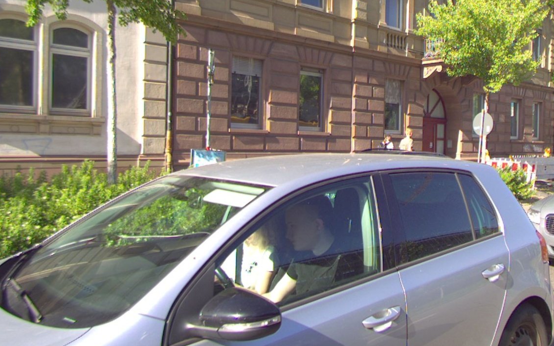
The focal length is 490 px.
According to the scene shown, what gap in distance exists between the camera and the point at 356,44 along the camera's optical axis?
1513 cm

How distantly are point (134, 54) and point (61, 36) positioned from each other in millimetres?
1494

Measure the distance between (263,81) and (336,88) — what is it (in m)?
2.61

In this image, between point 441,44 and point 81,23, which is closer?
point 81,23

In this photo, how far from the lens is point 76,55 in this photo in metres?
11.2

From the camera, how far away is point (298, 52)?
14128 millimetres

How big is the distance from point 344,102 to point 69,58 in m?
7.89

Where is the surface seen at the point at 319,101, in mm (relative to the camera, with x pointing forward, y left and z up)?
(14952, -1336, 2138)

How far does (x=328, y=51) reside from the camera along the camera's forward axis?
14.8 m

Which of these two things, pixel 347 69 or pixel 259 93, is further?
pixel 347 69

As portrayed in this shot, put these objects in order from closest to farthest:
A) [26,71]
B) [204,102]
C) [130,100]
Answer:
[26,71] < [130,100] < [204,102]

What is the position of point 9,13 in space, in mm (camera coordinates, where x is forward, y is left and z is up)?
(10383, 5398, 3139)

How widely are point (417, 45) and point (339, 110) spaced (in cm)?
464

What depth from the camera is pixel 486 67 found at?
1302cm

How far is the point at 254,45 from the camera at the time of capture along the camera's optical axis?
13.3m

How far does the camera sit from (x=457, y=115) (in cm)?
1910

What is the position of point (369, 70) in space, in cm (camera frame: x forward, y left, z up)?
(1582, -311, 331)

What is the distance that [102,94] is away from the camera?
11.4 meters

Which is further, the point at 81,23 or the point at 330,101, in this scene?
the point at 330,101

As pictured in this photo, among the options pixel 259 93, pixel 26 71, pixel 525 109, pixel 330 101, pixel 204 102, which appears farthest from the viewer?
pixel 525 109

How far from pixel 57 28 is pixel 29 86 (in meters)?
1.36

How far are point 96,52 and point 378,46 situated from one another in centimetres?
897

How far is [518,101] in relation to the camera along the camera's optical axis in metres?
22.2
